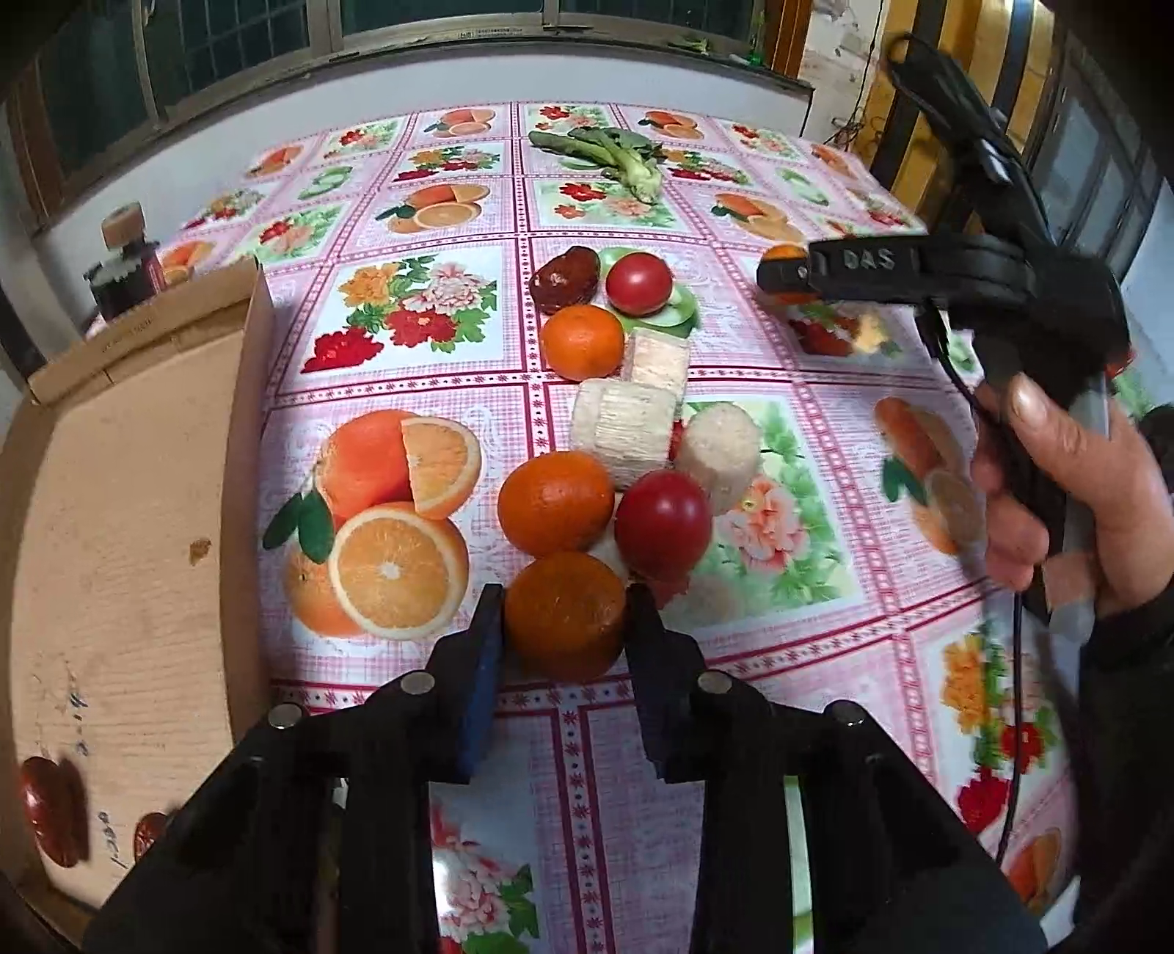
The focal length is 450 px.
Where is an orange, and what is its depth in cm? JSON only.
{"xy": [564, 604], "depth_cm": 10.3}
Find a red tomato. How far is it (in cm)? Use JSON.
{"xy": [637, 286], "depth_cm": 18.9}
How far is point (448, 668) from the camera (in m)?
0.09
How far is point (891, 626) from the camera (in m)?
0.13
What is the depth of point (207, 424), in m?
0.16
